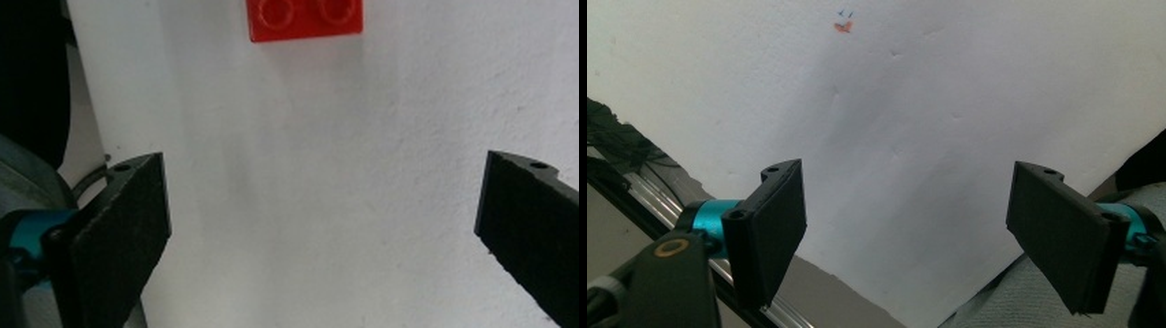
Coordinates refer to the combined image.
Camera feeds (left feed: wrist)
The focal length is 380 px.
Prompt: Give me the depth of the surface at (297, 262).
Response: 6.8 inches

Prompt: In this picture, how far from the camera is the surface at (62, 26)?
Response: 12.0 inches

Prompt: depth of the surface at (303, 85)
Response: 5.8 inches

